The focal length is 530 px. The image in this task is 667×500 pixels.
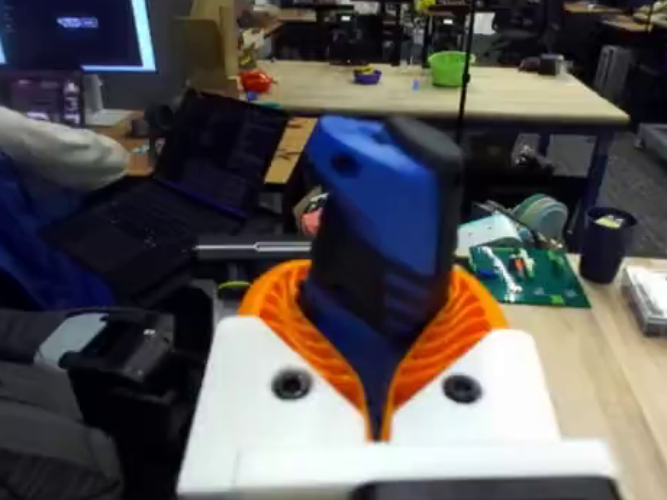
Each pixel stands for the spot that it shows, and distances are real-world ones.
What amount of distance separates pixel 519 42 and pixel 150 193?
497.7 cm

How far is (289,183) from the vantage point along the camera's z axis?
4.764 ft

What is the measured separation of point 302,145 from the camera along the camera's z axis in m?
1.688

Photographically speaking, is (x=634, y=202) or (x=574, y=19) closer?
(x=634, y=202)

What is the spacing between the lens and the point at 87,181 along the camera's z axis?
4.665 feet

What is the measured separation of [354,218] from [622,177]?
4007mm

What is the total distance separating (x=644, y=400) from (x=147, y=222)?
0.834m

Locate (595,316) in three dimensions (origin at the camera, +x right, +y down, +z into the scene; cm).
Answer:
(37.1, 9.5, 73.6)

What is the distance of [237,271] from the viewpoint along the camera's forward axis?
28.7cm

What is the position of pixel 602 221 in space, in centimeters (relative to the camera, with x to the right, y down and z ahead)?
(40.9, -4.4, 78.7)

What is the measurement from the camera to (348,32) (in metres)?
2.914

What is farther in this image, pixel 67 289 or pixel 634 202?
pixel 634 202

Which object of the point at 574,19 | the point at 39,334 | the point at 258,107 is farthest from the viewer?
the point at 574,19

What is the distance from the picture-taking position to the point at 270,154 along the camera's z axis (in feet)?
3.132

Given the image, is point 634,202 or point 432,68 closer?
point 432,68

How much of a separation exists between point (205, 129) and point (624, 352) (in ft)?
2.697

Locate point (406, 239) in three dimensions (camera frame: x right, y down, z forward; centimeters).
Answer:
(2.0, -0.3, 14.6)

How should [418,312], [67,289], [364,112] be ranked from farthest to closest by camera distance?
[364,112] > [67,289] > [418,312]

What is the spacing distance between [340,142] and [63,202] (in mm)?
1485

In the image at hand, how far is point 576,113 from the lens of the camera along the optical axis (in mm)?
2080

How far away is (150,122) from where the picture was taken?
1714 millimetres

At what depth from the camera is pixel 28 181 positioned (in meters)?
1.343

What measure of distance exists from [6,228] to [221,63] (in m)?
1.299
